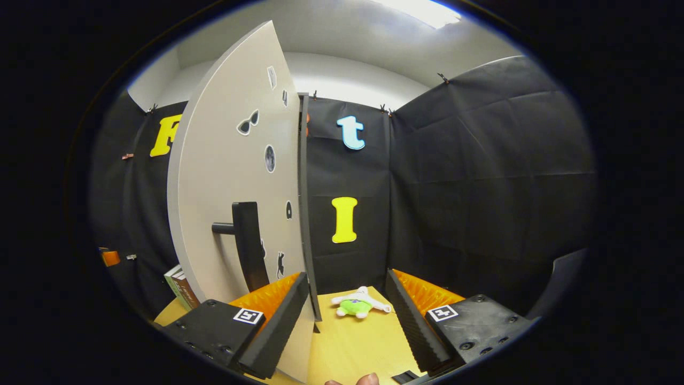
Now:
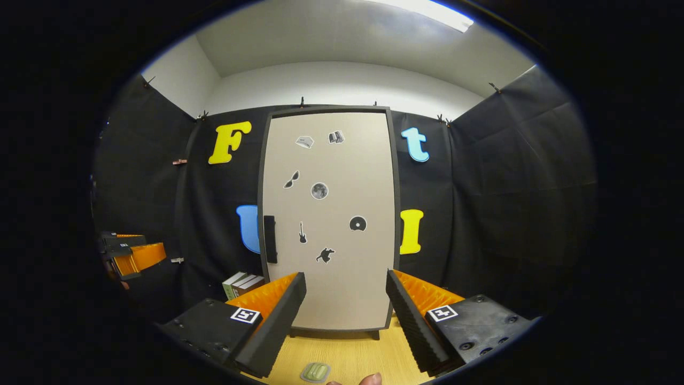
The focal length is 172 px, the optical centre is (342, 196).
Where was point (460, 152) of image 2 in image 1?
[399, 141]
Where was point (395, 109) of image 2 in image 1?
[334, 98]
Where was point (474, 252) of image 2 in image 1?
[413, 241]
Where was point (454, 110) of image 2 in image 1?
[398, 100]
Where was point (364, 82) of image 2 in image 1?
[309, 70]
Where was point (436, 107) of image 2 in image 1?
[379, 97]
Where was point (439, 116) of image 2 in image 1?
[382, 106]
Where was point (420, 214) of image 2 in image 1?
[353, 201]
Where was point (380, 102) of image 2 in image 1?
[320, 92]
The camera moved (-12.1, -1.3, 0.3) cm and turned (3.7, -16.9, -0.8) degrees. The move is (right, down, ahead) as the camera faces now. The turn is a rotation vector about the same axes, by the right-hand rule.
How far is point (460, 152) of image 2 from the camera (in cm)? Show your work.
Match in image 1: (399, 141)
Lens distortion: too large to triangulate
Depth by eye ≈ 100.6 cm
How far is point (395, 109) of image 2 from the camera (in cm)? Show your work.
Match in image 1: (334, 98)
Lens distortion: too large to triangulate
Depth by eye ≈ 113.5 cm
